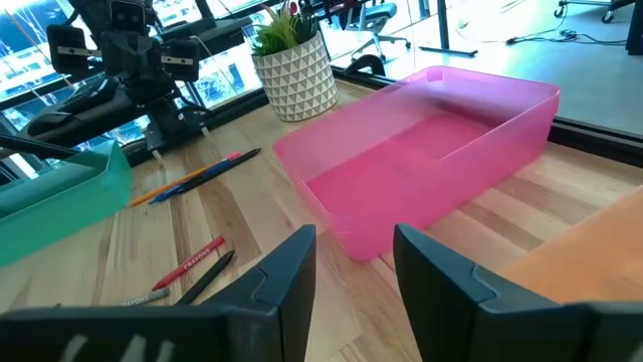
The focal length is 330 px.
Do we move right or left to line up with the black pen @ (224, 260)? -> left
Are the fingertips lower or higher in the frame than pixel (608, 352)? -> higher
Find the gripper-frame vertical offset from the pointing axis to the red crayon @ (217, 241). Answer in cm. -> down: 14.3
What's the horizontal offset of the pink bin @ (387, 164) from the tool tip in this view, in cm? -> right: 6.3
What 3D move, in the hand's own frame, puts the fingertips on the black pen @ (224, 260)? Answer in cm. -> left: 12.1, down: 14.4, forward: 19.7
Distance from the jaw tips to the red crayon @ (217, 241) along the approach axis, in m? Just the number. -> 0.234
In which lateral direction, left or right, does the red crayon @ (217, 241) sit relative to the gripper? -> left
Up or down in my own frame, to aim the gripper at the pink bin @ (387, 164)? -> down
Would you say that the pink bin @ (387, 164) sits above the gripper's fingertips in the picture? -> yes
